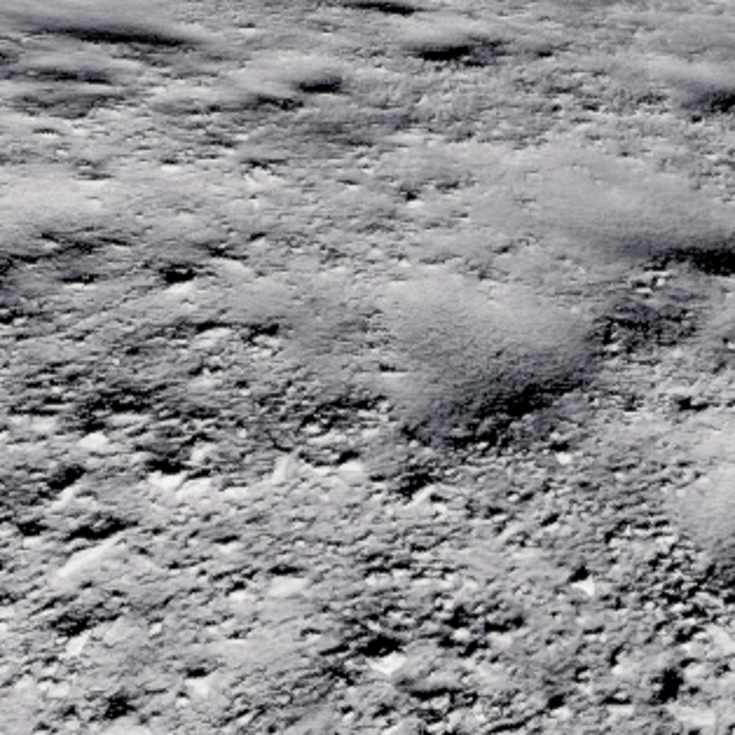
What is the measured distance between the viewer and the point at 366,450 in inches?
99.2

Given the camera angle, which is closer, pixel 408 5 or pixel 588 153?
pixel 588 153

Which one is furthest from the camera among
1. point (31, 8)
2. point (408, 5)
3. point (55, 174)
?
point (408, 5)

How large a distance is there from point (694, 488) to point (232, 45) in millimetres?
4419

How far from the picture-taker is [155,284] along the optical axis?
10.5ft

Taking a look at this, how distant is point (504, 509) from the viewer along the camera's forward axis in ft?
7.70

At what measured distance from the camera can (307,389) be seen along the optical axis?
108 inches

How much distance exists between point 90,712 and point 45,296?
5.73 feet

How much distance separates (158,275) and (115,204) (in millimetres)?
615

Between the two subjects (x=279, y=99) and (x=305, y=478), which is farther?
(x=279, y=99)

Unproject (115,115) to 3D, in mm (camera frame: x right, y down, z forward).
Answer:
(-1332, -1372, 4337)

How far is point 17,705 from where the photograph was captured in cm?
187

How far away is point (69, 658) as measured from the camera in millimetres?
1959

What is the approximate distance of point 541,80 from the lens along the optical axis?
5.53 metres

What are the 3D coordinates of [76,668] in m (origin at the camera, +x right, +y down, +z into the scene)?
(-0.69, 0.73, 1.94)

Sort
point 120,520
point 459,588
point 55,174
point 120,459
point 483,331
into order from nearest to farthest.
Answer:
point 459,588 → point 120,520 → point 120,459 → point 483,331 → point 55,174

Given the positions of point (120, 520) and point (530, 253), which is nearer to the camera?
point (120, 520)

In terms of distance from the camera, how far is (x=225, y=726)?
183cm

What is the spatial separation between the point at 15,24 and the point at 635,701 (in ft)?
17.5

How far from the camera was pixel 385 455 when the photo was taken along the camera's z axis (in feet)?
8.22

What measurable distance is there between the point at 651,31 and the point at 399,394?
572 centimetres

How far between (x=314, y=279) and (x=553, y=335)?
3.45ft

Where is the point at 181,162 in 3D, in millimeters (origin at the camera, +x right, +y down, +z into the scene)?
(-920, -1050, 4027)
